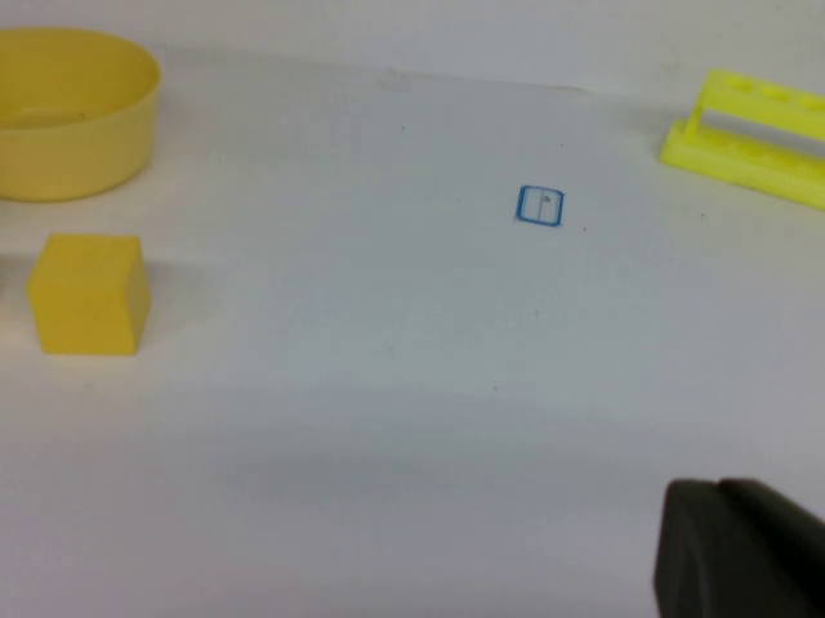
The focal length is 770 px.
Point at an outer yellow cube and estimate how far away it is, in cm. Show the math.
Pixel: (87, 283)
Edge pixels: (28, 293), (148, 295)
Size in the image = √((148 - 28)² + (295 - 293)²) = 120 px
Physical size ≈ 5.0 cm
Distance = focal length × physical size / size in the image = 770 × 5.0 / 120 = 32.1 cm
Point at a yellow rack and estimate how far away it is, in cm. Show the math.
Pixel: (786, 173)
Edge pixels: (741, 184), (772, 83)
Size in the image = √((772 - 741)² + (184 - 83)²) = 106 px
Physical size ≈ 6.2 cm
Distance = focal length × physical size / size in the image = 770 × 6.2 / 106 = 45.0 cm
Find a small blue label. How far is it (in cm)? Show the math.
Pixel: (539, 202)
Edge pixels: (518, 201), (562, 209)
Size in the image = √((562 - 518)² + (209 - 201)²) = 45 px
Physical size ≈ 2.6 cm
Distance = focal length × physical size / size in the image = 770 × 2.6 / 45 = 44.5 cm
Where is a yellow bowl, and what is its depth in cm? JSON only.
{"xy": [79, 89], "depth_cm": 46.2}
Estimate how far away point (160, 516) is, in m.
0.275
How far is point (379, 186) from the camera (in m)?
0.450
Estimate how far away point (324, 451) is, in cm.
30.4
